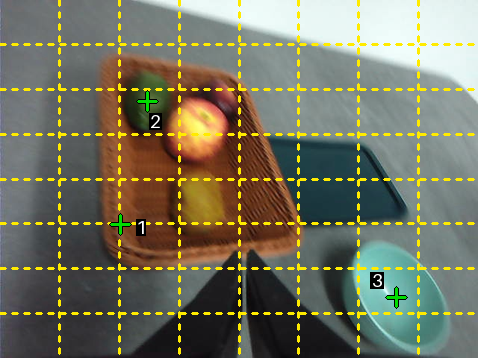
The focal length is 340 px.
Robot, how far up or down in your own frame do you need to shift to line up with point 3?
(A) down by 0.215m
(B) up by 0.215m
(A)
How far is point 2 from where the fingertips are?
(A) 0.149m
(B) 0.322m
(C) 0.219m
(B)
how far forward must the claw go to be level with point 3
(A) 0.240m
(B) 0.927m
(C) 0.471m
(A)
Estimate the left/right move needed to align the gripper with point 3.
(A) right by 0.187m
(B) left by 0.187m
(A)
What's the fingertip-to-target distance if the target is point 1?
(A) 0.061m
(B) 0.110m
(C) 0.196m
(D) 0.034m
(C)
